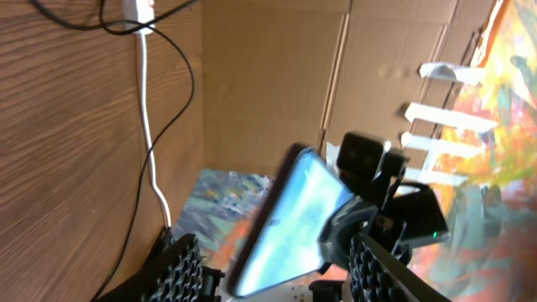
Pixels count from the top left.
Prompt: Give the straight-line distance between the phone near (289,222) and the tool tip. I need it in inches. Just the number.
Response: 2.0

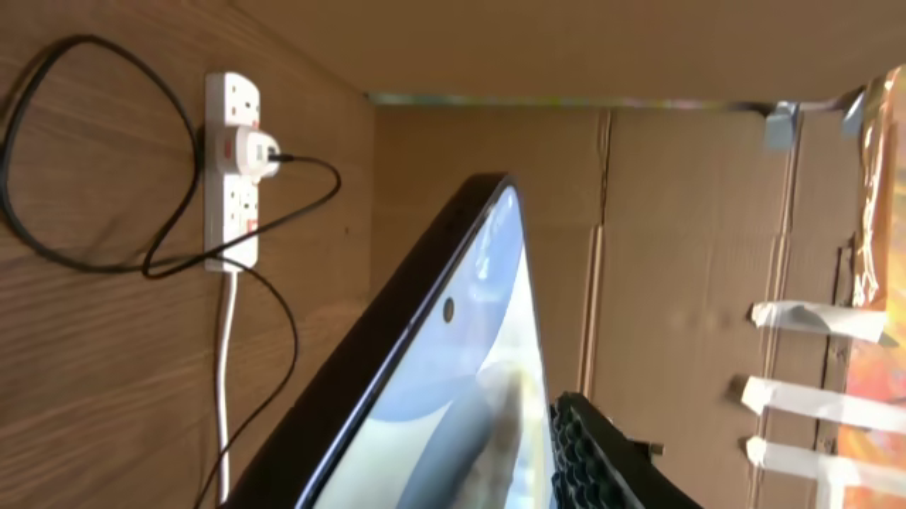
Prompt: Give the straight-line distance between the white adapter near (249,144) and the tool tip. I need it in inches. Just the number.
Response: 17.1

